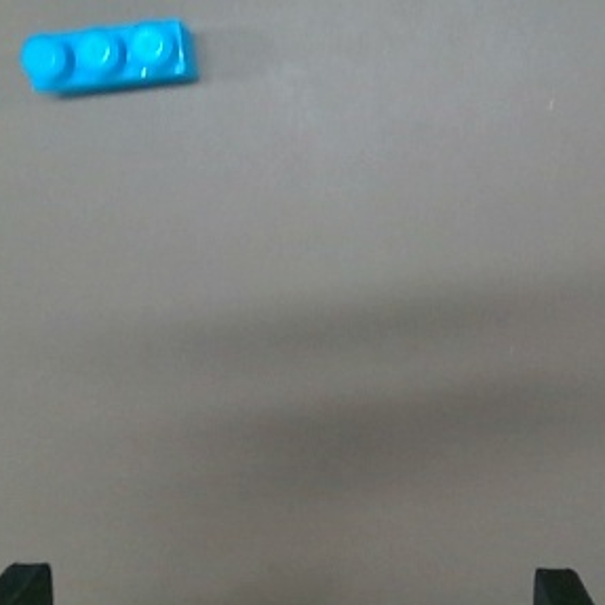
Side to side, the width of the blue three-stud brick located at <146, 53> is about 1.4 inches.
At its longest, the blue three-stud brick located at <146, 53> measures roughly 3.8 inches.
